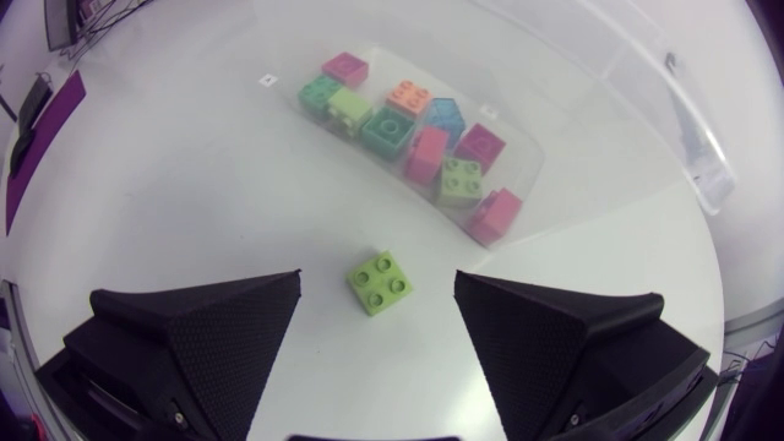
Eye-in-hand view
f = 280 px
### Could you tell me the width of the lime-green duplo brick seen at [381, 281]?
31 millimetres

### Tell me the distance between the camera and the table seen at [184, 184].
202 millimetres

